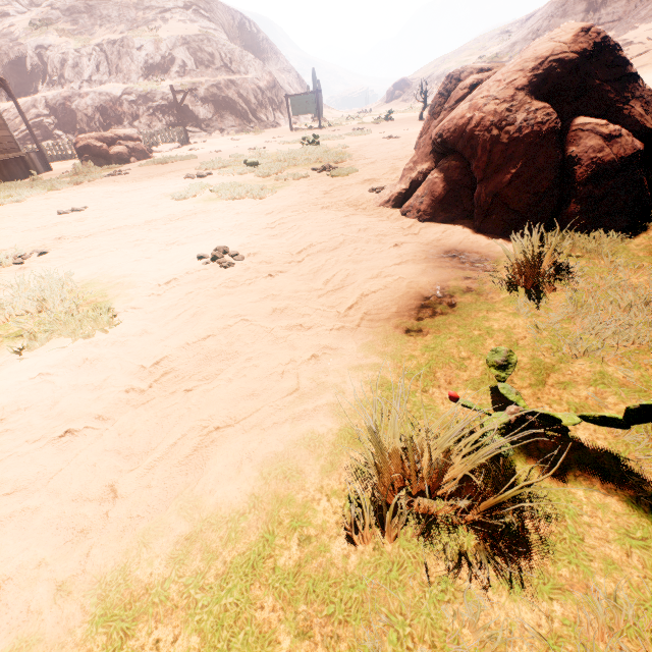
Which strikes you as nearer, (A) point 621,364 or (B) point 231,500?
(B) point 231,500

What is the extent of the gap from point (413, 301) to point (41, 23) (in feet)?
138

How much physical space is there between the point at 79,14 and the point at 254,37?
19304 millimetres

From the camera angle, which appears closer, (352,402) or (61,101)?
(352,402)

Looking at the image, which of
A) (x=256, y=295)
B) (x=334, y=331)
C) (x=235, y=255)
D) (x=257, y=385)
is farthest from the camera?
(x=235, y=255)

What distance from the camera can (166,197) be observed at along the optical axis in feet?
24.5

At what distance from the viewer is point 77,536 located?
1323 millimetres

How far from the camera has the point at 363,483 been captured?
4.52 ft

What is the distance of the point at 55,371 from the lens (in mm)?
2293

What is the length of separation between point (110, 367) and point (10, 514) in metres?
0.99

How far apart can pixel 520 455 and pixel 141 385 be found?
2.07 meters

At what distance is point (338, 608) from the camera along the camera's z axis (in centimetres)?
103

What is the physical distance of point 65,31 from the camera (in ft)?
84.3

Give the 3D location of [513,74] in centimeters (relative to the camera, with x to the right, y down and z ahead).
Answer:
(192, -256, 332)

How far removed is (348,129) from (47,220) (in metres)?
16.4

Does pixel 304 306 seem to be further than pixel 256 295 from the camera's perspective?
No

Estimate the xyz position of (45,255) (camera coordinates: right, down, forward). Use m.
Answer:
(-3.97, -1.00, 4.61)

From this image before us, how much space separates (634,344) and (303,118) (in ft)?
113

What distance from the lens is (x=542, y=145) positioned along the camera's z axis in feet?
10.1

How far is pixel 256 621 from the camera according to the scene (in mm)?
1028

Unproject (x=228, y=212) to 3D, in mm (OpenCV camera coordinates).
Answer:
(-1668, -1948, 5590)

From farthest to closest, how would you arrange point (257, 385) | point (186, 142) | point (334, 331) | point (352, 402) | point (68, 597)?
point (186, 142) → point (334, 331) → point (257, 385) → point (352, 402) → point (68, 597)

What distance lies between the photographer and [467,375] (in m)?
1.83
